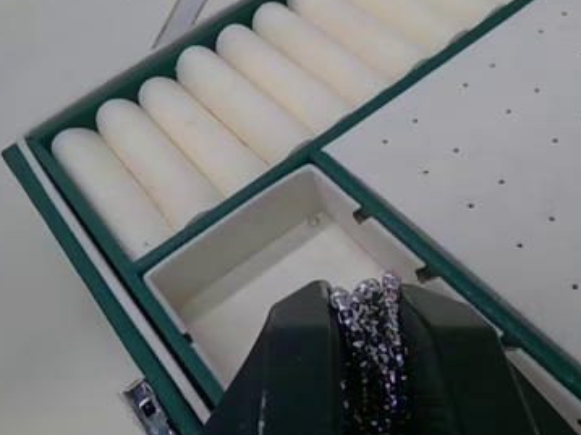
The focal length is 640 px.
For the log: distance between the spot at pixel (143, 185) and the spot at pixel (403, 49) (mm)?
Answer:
88 mm
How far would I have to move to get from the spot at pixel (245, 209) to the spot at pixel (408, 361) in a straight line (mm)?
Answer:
89 mm
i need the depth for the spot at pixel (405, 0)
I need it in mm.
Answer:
209 mm
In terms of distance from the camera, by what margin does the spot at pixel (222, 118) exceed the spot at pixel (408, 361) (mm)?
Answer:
116 mm
